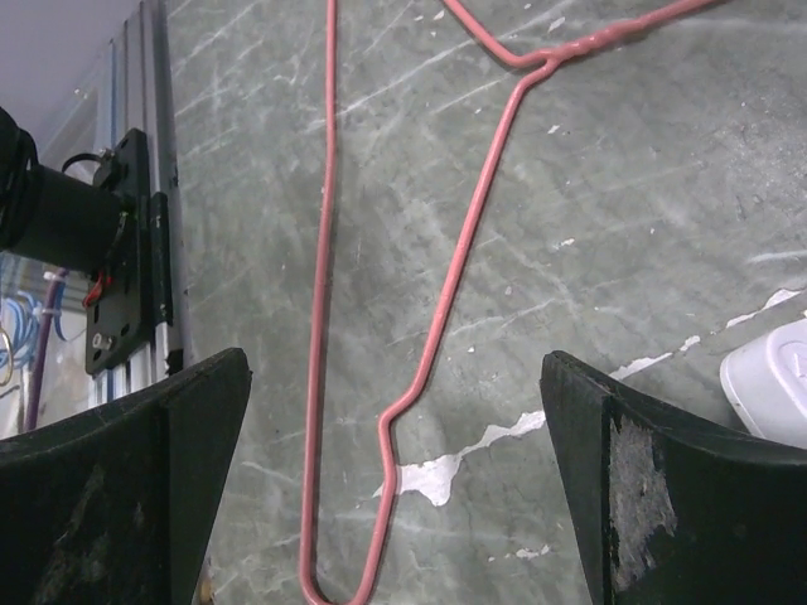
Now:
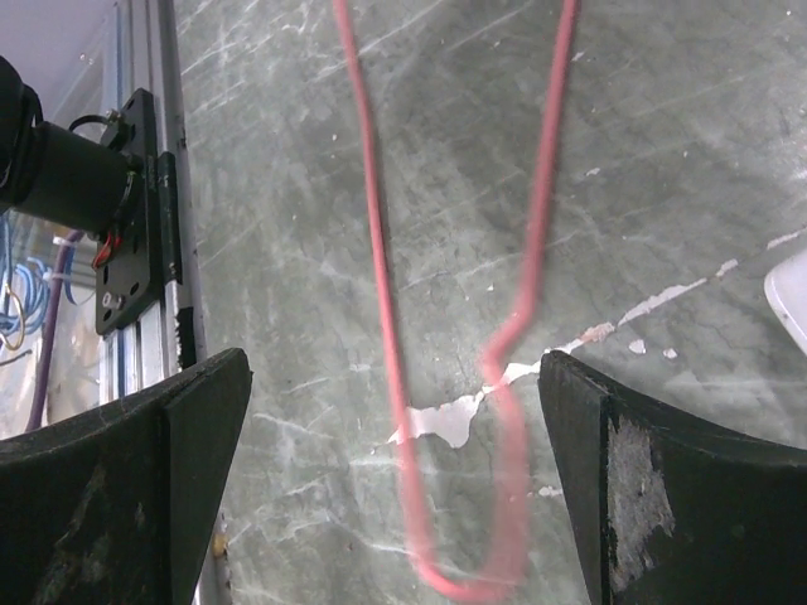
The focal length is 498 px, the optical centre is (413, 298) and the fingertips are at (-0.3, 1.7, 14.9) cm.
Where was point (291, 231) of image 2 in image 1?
[281, 280]
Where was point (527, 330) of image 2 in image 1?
[505, 393]
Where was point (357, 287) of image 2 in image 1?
[343, 341]
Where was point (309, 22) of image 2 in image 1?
[300, 74]
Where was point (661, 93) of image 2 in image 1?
[630, 171]
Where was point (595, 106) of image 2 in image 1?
[570, 178]
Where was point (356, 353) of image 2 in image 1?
[342, 406]
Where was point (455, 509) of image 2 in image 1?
[437, 568]
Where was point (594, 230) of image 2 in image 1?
[568, 298]
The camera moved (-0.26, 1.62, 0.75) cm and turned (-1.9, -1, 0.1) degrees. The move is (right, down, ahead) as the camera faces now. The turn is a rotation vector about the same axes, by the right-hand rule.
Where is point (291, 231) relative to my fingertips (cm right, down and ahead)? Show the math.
In image 1: (281, 280)
Lens distortion: small
Corrected for the turn = (281, 280) rotated by (1.9, 1, -0.1) degrees = (290, 264)
Shift in y = 264 - 231 = 33 px
Pixels from centre = 264 - 298 = -34 px
Depth = (focal length × move down - pixels from centre × move ahead) / shift = (498 × 1.62 - (-34) × 0.75) / 33 = (806.76 - (-25.5)) / 33 = 832.26 / 33 = 25.2 cm
Right of the camera = (x - centre x) × depth / focal length = (291 - 413) × 25.2 / 498 = -6.2 cm
Down from the camera = (y - centre y) × depth / focal length = (231 - 298) × 25.2 / 498 = -3.4 cm
From the fingertips = (right, down, depth) - fingertips = (-6.2, -3.4, 25.2) - (-0.3, 1.7, 14.9) = (-5.9, -5.1, 10.3) cm
Is that point where the fingertips would close? no
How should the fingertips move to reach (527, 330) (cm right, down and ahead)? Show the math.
In image 1: (505, 393)
Lens distortion: small
Corrected for the turn = (505, 393) rotated by (1.9, 1, -0.1) degrees = (514, 376)
Shift in y = 376 - 330 = 46 px
Pixels from centre = 376 - 298 = 78 px
Depth = (focal length × move down - pixels from centre × move ahead) / shift = (498 × 1.62 - 78 × 0.75) / 46 = (806.76 - 58.5) / 46 = 748.26 / 46 = 16.3 cm
Right of the camera = (x - centre x) × depth / focal length = (527 - 413) × 16.3 / 498 = 3.7 cm
Down from the camera = (y - centre y) × depth / focal length = (330 - 298) × 16.3 / 498 = 1.0 cm
From the fingertips = (right, down, depth) - fingertips = (3.7, 1.0, 16.3) - (-0.3, 1.7, 14.9) = (4.0, -0.7, 1.4) cm
Is that point where the fingertips would close? maybe
